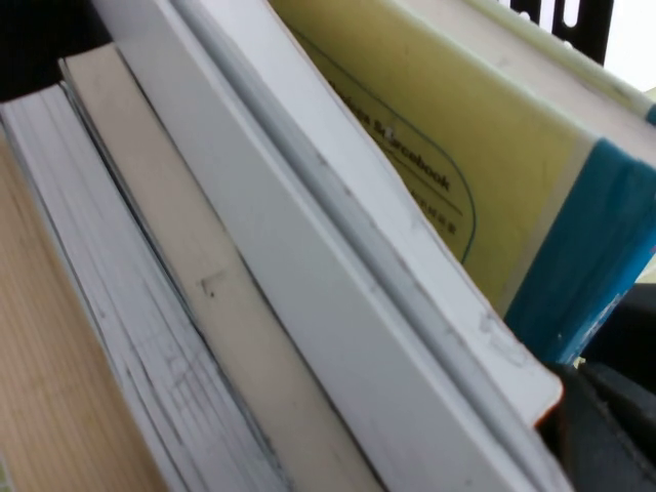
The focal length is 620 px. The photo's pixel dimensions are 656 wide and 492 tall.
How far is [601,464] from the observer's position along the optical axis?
0.080 metres

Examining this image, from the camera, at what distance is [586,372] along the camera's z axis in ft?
0.346

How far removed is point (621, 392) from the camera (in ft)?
0.320

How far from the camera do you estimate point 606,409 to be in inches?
3.72

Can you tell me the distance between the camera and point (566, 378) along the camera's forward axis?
102 millimetres

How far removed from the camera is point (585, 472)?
0.079 meters
